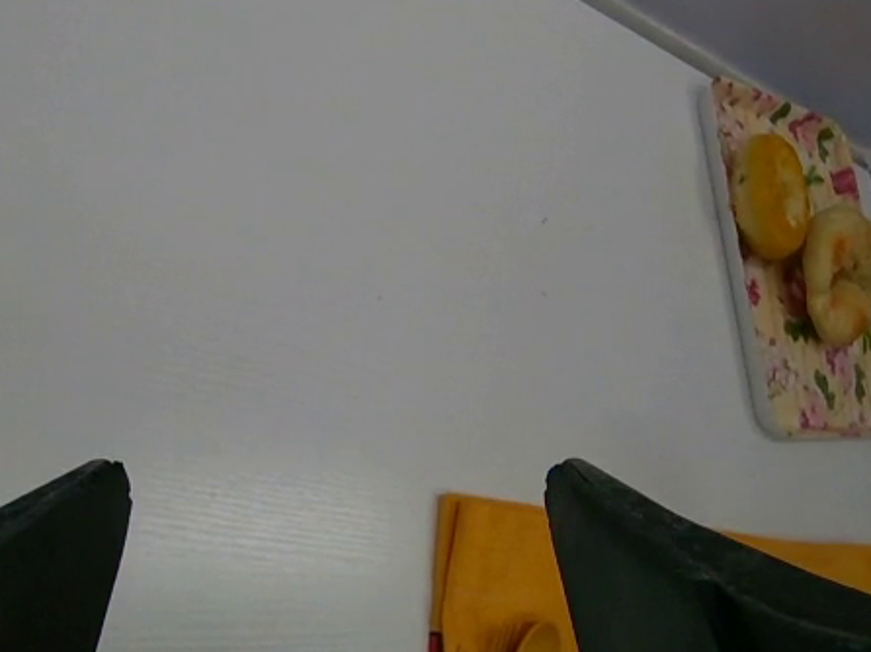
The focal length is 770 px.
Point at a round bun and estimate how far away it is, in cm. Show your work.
Location: (766, 182)
Endpoints: (761, 134), (779, 258)
Size in pixels = √((779 - 761)² + (258 - 134)²) = 125 px
Real size ≈ 9.5 cm
Depth = focal length × real size / size in pixels = 770 × 9.5 / 125 = 58.5 cm
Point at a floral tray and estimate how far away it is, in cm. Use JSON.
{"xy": [815, 391], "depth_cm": 61.0}
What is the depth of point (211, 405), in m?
0.342
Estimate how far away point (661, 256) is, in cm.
54.3
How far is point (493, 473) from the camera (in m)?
0.420
